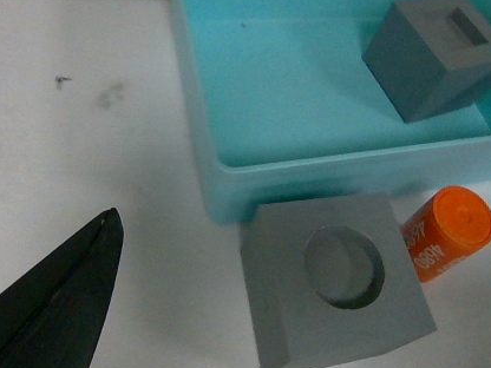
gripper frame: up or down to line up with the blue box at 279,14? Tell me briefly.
Go down.
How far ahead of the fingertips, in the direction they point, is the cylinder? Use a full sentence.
The cylinder lies ahead of the gripper tips, along the gripper axis, by 158 millimetres.
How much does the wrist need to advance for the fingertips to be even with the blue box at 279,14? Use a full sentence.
Depth-wise, along the approach, the blue box at 279,14 lies in front of the fingers by 415 millimetres.
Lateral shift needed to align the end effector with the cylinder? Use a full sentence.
In the left-right direction, the cylinder is displaced from the claw by 121 millimetres right.
